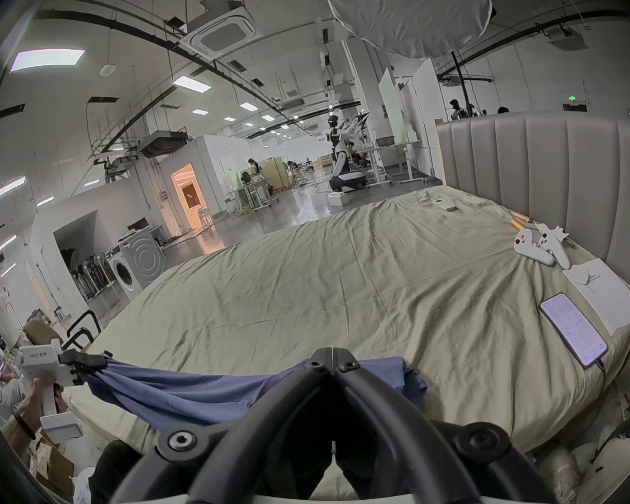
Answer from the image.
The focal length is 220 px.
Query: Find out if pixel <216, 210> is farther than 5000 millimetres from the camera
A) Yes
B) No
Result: A) Yes
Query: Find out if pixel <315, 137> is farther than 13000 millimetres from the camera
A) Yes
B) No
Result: B) No
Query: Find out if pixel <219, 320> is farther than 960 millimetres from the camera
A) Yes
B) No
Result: B) No
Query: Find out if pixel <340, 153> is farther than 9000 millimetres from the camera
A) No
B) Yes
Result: A) No
